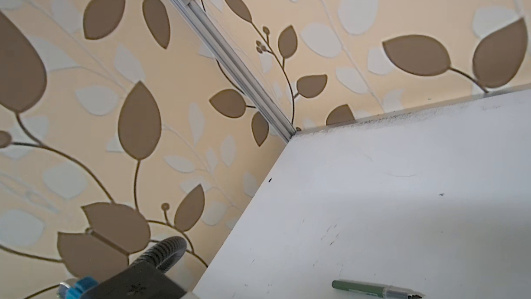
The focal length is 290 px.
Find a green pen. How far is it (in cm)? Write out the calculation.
Position in the image: (381, 290)
Endpoints: (332, 284), (423, 296)
Size in the image = √((423 - 332)² + (296 - 284)²) = 92 px
Actual size ≈ 11.8 cm
Depth = focal length · actual size / size in the image = 290 · 11.8 / 92 = 37.2 cm
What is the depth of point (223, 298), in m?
0.540
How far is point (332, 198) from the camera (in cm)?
52.6
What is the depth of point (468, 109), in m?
0.457
